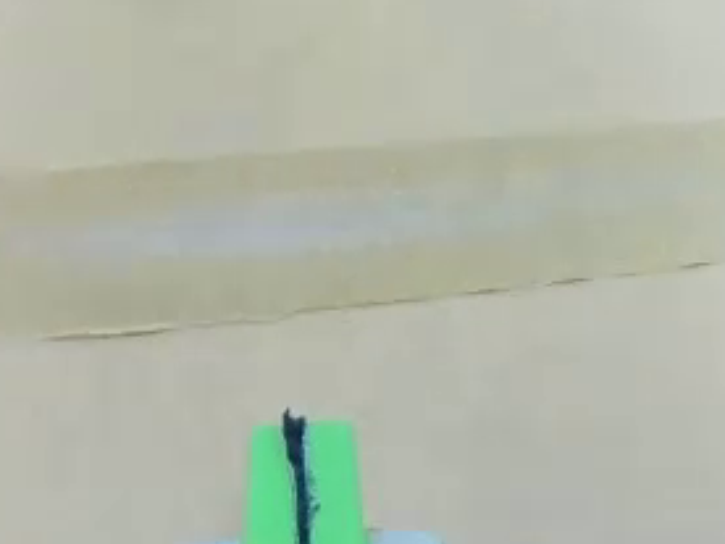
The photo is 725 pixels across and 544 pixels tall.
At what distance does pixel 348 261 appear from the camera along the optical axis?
9.38 inches

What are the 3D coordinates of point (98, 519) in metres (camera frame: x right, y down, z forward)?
(-0.056, 0.055, 0.199)

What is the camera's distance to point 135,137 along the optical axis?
0.25m

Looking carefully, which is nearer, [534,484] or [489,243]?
[534,484]

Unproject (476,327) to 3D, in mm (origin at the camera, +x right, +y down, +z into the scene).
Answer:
(28, 14, 233)

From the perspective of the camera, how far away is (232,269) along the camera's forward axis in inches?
9.20

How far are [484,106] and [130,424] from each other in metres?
0.13

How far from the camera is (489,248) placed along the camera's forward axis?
0.24 meters

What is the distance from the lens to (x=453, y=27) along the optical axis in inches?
11.16

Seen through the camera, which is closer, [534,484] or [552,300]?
[534,484]

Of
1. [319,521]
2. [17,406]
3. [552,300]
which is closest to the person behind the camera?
[319,521]

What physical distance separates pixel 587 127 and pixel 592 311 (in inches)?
2.34

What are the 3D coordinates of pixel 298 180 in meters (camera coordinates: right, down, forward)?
(-0.017, -0.024, 0.249)

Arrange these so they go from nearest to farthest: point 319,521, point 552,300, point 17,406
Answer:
point 319,521 < point 17,406 < point 552,300

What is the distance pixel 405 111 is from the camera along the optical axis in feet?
0.87

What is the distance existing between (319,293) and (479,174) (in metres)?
0.06

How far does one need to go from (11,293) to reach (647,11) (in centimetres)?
21.5

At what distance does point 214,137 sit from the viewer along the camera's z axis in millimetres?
254

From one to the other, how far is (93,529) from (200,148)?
106 mm

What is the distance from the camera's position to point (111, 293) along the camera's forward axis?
227mm

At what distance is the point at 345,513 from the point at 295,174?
142mm

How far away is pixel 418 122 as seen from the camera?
26.3 cm

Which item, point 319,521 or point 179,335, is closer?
point 319,521
